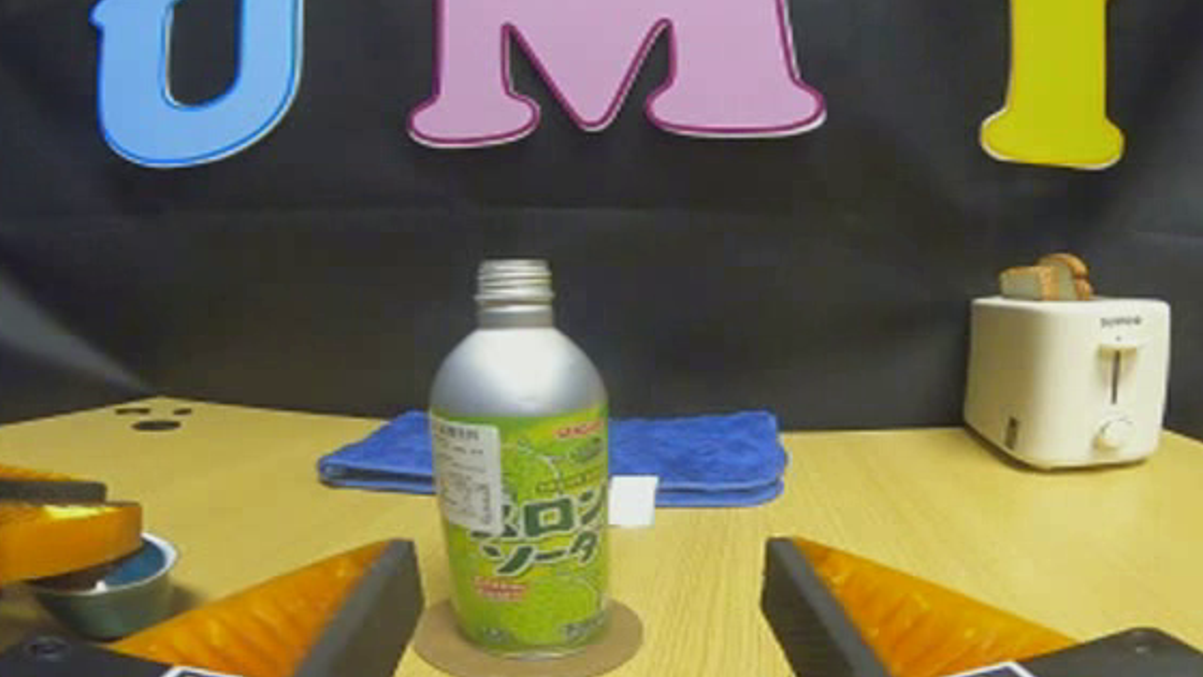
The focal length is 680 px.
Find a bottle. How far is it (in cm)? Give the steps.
Pixel: (520, 478)
Opposite edges: (432, 462), (608, 456)
Apparent span = √((608 − 432)² + (462 − 456)²) = 176 px
True span ≈ 6.6 cm
Distance = focal length × true span / apparent span = 680 × 6.6 / 176 = 25.5 cm
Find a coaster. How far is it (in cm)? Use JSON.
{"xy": [531, 669], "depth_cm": 24.8}
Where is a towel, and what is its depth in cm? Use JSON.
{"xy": [692, 456], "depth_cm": 49.8}
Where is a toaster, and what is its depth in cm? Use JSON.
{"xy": [1068, 377], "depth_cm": 39.8}
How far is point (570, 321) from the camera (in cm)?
63.2
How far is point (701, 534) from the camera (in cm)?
40.0
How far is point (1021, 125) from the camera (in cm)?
50.8
